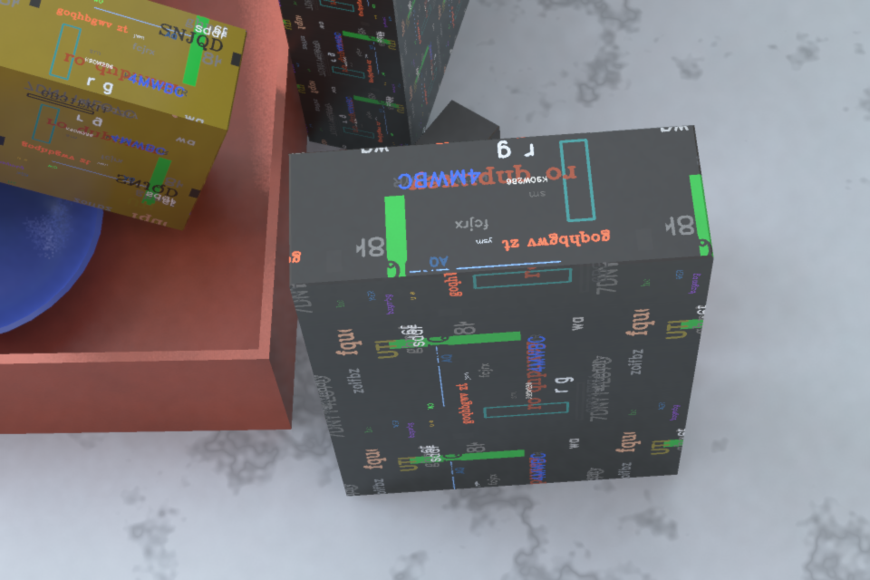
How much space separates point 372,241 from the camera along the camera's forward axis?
2.054 feet

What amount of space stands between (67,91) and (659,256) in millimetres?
296

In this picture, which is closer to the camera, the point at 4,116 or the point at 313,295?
the point at 313,295

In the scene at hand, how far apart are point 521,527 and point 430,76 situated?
0.793ft

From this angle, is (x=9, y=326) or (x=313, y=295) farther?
(x=9, y=326)

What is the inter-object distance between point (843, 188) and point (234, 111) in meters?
0.32

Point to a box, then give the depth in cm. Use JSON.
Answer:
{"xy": [502, 305], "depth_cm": 63.9}

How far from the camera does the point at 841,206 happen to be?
0.86m

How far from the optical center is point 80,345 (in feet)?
2.75

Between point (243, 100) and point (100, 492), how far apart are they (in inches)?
8.98

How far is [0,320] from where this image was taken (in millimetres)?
837

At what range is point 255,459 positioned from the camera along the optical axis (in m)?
0.81

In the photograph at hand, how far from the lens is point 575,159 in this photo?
638 mm

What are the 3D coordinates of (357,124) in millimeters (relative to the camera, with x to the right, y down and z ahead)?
(-39, -84, 865)

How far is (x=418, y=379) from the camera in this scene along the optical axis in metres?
0.69

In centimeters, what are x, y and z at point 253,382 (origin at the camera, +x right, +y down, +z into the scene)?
(-8.2, 4.2, 76.9)

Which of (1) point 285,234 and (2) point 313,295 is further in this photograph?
(1) point 285,234

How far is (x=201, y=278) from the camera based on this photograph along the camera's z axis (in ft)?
2.80
